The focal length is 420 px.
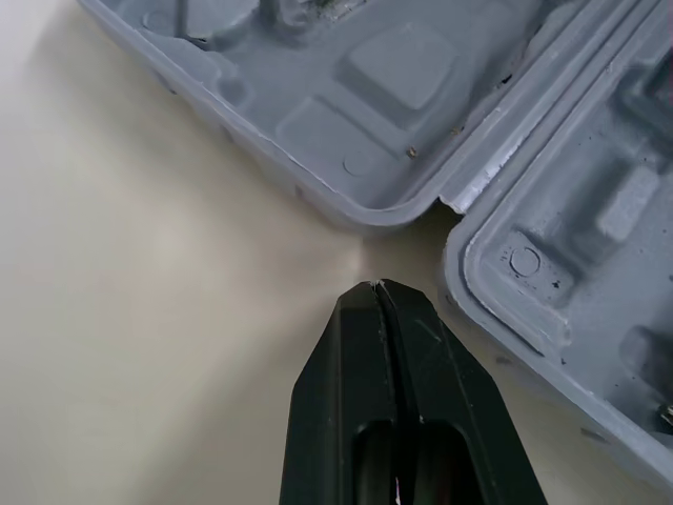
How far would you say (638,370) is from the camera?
0.308 ft

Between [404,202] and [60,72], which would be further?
[60,72]

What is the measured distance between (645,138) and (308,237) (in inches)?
3.74

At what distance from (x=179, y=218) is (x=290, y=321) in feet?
0.13

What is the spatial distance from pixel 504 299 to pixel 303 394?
0.05 metres

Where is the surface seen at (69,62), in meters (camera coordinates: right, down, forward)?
(-0.080, -0.056, 0.120)

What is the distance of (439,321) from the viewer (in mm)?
76

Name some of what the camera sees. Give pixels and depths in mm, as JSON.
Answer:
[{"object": "tool case", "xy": [314, 127], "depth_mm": 114}]

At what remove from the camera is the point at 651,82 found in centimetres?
11.7

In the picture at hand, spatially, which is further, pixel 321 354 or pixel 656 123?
pixel 656 123

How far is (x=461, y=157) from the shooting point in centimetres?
10.0

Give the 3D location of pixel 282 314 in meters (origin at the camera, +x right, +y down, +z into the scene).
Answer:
(-0.014, 0.015, 0.101)

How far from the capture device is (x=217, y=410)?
0.306 feet

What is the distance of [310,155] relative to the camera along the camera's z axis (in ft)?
0.36

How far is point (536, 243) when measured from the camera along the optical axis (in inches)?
3.95

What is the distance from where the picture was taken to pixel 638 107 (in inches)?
4.45

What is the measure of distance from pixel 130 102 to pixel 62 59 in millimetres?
27
